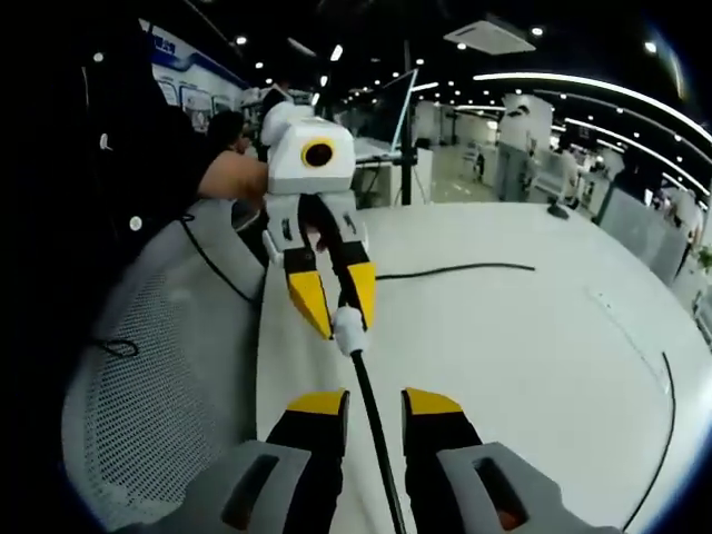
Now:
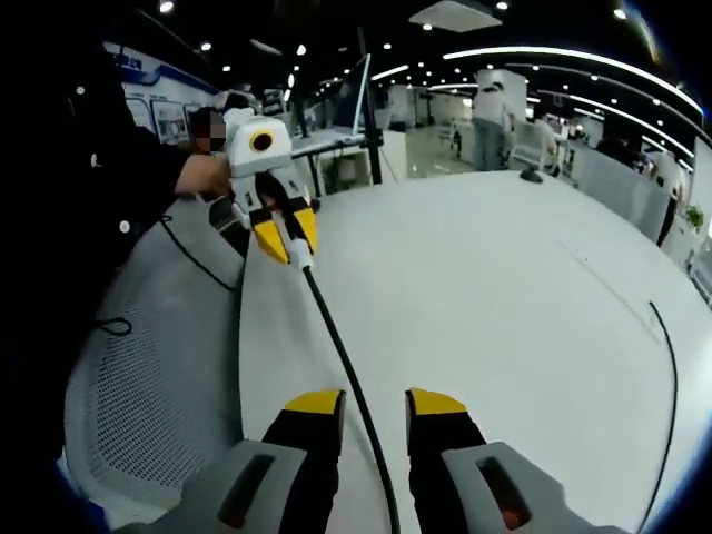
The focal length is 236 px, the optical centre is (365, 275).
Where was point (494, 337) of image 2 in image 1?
[521, 382]
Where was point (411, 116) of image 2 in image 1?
[436, 133]
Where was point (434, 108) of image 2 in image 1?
[459, 128]
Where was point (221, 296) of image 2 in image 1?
[240, 308]
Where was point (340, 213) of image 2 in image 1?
[369, 231]
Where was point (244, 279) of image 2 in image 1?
[264, 293]
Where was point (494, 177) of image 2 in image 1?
[522, 209]
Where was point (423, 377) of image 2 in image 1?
hidden
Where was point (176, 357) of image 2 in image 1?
[188, 376]
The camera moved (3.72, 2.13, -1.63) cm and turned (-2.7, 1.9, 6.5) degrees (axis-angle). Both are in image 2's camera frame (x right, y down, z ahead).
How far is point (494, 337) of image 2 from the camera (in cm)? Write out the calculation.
In image 1: (521, 382)
Lens distortion: too large to triangulate
Depth by eye ≈ 23.8 cm
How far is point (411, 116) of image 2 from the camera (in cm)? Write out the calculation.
In image 1: (436, 133)
Lens distortion: too large to triangulate
Depth by eye ≈ 427.1 cm
